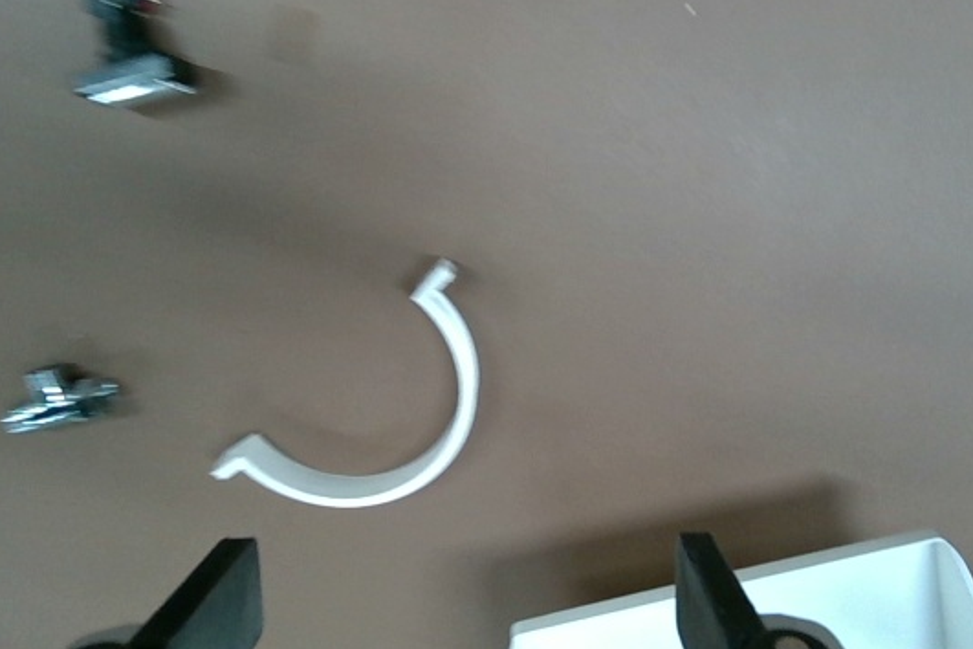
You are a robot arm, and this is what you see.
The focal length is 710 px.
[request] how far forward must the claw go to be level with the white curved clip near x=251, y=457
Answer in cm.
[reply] 26.5
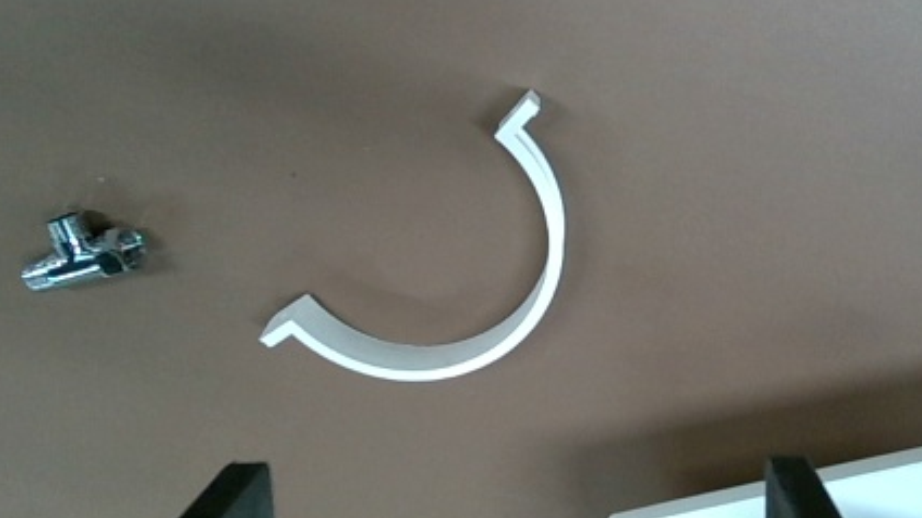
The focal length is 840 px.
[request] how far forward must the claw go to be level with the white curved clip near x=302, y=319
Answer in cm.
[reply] 27.3
